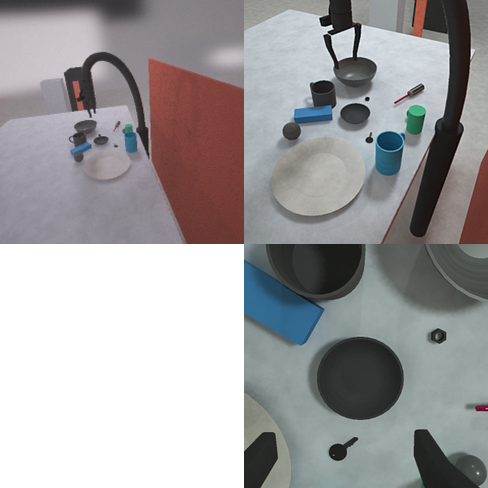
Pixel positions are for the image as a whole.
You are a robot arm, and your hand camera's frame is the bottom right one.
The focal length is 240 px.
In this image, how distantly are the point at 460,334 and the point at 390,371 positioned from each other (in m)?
0.10

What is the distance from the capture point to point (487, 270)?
0.28 metres

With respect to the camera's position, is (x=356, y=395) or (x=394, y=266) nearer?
(x=394, y=266)

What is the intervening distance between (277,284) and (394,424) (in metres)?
0.22

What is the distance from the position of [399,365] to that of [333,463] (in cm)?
17.3

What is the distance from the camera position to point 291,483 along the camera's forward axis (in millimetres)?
350

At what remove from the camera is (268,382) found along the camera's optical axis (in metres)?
0.31

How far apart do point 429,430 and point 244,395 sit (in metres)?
0.24

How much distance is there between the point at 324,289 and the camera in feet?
0.93

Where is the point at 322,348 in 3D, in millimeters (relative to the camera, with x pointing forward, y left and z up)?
(304, 54, 22)

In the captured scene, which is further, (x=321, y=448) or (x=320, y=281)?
(x=321, y=448)

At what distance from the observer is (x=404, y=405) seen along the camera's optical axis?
32.4 cm

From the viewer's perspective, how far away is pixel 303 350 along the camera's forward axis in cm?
30.4

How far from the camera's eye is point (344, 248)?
0.27 meters

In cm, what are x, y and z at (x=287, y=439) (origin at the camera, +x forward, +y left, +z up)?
(33.3, 10.8, -10.1)

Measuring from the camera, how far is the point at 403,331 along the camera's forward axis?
30.1cm
